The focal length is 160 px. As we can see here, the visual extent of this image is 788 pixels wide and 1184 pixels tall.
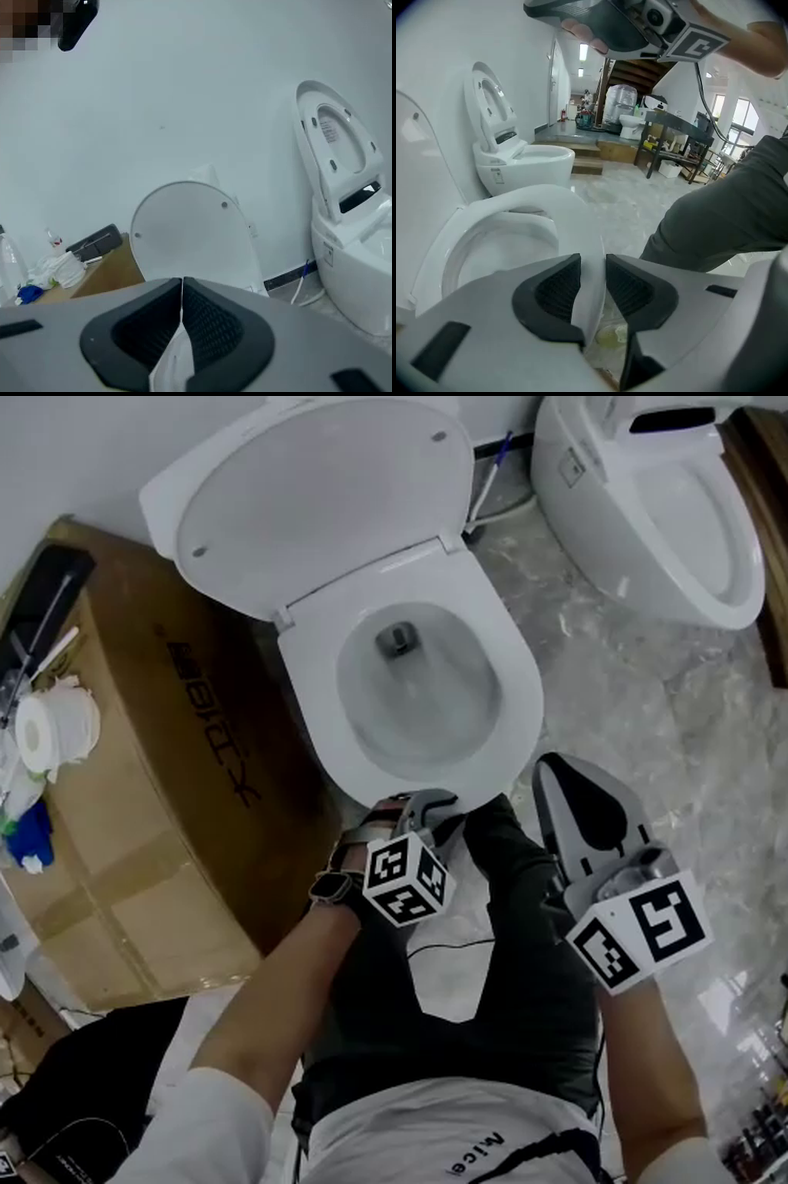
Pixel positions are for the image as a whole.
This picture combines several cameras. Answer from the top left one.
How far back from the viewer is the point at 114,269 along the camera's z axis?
22.36 inches

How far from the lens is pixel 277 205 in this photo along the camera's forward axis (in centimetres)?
74.3

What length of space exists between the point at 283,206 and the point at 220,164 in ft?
1.253

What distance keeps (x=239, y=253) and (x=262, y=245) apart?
1.343ft

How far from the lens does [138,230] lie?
463mm

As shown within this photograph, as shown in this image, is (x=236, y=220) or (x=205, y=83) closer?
(x=236, y=220)

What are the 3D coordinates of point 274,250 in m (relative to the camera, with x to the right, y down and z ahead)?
(0.429, 0.293, 0.792)

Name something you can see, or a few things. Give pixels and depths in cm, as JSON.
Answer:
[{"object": "lid", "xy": [192, 235], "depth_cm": 45.3}]

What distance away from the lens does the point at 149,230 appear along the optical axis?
1.514 ft

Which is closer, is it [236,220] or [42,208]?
[236,220]

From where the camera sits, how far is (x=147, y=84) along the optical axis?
62.7 centimetres

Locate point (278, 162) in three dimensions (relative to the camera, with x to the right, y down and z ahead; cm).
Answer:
(39.1, -15.9, 70.1)

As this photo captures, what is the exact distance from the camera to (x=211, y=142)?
2.240 ft

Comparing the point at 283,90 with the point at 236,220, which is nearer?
the point at 236,220

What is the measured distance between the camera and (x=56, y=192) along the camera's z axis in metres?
0.717

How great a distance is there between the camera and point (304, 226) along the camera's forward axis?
0.767 m

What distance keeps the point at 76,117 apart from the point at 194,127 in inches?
24.10

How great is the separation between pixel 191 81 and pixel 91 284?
35.51 inches
